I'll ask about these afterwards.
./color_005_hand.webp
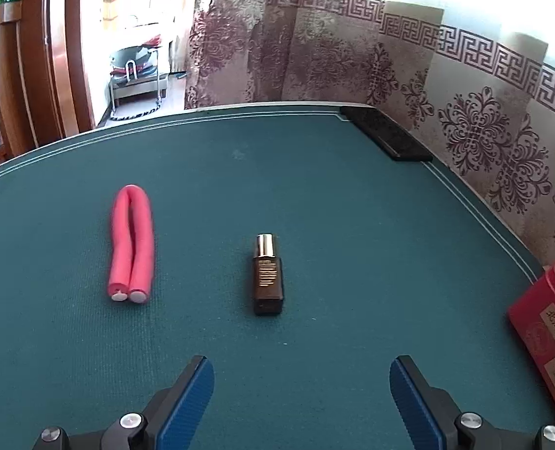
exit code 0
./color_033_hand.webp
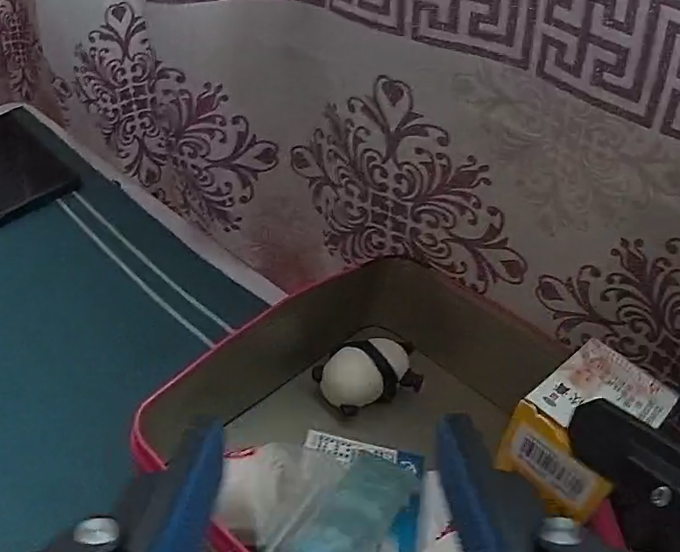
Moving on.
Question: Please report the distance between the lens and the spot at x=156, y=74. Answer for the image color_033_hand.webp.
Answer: Roughly 27.2 centimeters.

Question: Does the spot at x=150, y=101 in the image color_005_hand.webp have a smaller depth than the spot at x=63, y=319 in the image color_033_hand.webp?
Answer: No.

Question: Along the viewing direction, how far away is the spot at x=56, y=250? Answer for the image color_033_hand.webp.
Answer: Roughly 33.6 centimeters.

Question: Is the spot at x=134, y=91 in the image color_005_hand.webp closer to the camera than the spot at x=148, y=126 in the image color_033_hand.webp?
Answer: No.

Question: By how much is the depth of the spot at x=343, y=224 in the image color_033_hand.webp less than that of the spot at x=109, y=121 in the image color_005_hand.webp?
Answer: 235.0 centimeters.

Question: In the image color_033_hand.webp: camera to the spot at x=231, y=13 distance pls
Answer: Roughly 24.9 centimeters.

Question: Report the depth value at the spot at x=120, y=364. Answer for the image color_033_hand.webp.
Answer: Roughly 27.6 centimeters.

